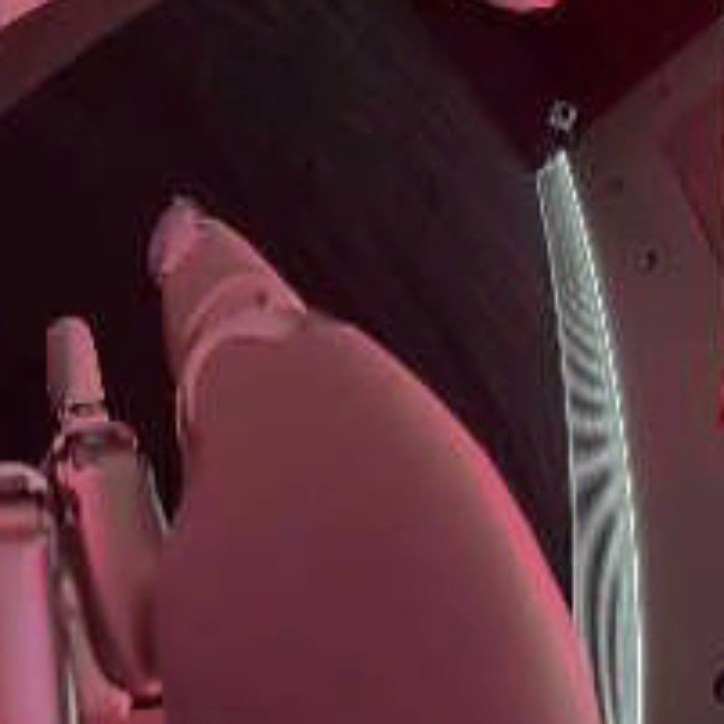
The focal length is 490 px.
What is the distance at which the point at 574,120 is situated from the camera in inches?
98.26

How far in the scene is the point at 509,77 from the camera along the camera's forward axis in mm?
2403

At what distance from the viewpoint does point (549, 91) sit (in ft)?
8.01

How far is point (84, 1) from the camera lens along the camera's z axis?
322 mm

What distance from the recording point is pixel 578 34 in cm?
231.3

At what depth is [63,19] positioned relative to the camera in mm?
306

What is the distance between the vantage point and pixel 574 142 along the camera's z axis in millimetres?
2511
